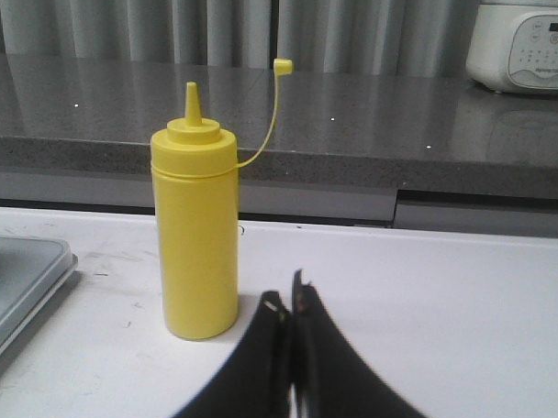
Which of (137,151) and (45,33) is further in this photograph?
(45,33)

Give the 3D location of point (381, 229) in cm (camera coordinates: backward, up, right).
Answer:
(-56.1, -2.6, 12.7)

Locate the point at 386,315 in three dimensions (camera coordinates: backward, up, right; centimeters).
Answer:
(-41.3, -9.7, 9.8)

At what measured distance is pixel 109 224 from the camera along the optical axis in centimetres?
54.7

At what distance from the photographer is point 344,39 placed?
42.05 inches

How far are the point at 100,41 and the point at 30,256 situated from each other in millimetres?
866

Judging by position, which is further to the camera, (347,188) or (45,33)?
(45,33)

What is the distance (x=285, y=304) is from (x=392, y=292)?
0.365m

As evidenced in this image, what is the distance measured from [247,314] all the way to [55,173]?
31.9 centimetres

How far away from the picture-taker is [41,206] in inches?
23.01

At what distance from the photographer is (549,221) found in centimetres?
55.9

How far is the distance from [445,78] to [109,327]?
0.962m

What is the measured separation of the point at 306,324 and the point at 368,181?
459mm

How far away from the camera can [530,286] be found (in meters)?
0.464

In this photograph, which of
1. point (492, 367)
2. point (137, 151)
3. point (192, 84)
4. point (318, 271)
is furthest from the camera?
point (137, 151)

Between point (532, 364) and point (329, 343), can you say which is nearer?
point (329, 343)

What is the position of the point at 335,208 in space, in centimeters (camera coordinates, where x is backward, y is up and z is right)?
(-56.9, 0.1, 7.1)

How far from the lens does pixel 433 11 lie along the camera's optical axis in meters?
1.056

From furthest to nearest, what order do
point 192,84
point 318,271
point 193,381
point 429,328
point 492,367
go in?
1. point 318,271
2. point 429,328
3. point 492,367
4. point 193,381
5. point 192,84

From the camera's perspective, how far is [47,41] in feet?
3.699

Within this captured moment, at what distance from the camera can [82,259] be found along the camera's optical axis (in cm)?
47.5

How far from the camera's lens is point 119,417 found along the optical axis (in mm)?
307

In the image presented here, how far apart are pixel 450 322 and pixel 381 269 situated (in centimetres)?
9.4
